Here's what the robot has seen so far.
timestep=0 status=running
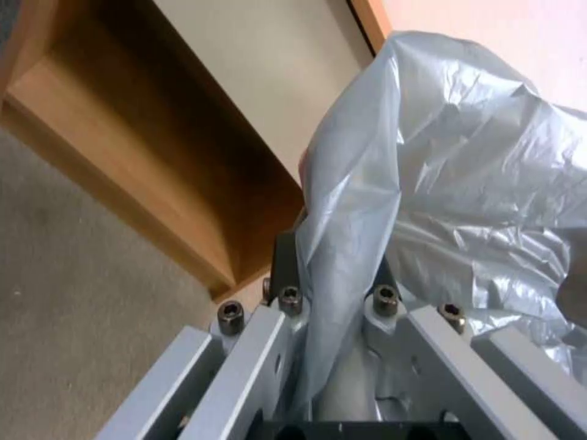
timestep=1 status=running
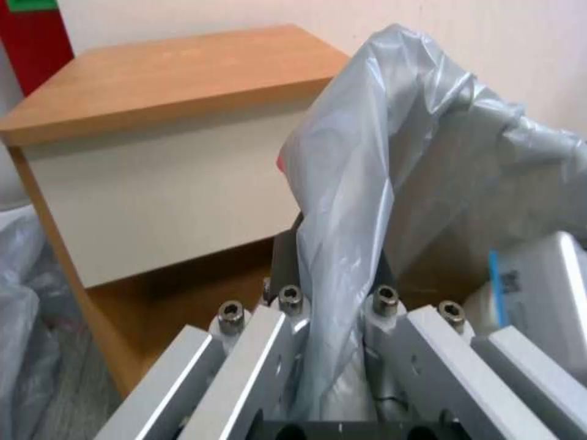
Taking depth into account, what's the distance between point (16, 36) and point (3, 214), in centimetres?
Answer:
About 40.5 centimetres
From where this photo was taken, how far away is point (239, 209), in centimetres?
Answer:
About 38.8 centimetres
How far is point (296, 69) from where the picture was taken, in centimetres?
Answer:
About 37.0 centimetres
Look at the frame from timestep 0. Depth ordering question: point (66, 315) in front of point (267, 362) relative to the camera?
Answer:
No
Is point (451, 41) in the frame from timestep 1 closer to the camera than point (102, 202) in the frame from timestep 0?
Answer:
No
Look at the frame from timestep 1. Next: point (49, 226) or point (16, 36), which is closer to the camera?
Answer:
Point (49, 226)
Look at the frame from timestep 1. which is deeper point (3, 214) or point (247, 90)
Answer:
Point (3, 214)
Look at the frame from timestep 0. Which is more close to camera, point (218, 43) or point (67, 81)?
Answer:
Point (218, 43)
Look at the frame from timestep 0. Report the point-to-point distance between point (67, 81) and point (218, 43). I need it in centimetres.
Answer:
About 26.7 centimetres
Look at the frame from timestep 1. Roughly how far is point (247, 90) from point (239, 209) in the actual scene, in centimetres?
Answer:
About 11.8 centimetres
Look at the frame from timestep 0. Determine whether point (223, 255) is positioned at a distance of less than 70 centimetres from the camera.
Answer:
Yes
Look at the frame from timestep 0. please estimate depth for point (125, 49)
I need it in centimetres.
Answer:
About 51.0 centimetres
